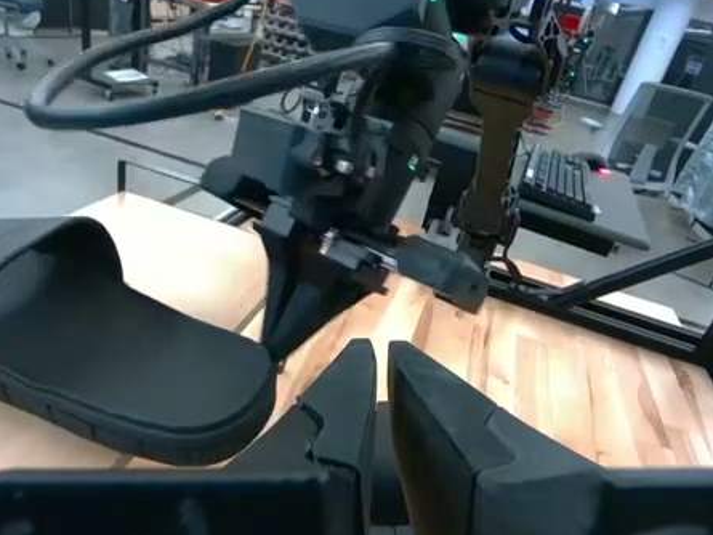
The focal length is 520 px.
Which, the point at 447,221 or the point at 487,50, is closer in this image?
the point at 487,50

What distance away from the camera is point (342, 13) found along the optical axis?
0.733 ft

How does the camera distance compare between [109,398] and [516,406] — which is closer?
[109,398]

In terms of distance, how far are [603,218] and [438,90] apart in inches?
35.38

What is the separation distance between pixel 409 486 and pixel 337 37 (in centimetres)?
20.7

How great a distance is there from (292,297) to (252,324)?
0.327ft

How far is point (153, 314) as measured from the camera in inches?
11.57

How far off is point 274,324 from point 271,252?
0.132ft

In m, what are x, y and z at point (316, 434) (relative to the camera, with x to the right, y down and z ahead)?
(-0.005, 0.021, 0.064)

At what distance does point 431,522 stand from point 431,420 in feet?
0.048

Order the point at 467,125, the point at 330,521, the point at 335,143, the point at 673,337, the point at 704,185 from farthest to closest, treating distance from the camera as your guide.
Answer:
the point at 704,185
the point at 467,125
the point at 673,337
the point at 335,143
the point at 330,521

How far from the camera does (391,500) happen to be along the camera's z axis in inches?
15.57

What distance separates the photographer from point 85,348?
271mm

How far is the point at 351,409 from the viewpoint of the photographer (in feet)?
0.233

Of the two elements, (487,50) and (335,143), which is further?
(487,50)

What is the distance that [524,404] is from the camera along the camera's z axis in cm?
58.6

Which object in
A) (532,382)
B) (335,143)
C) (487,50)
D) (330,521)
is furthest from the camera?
(532,382)

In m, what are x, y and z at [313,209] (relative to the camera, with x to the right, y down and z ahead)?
(-0.022, -0.030, 0.264)

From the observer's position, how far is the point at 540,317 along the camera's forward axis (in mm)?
767

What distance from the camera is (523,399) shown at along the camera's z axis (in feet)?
1.941

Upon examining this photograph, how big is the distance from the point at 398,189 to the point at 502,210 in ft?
1.531

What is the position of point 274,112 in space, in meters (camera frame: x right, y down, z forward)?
(-0.037, -0.070, 0.234)

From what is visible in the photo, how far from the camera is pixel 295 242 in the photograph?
27.7cm
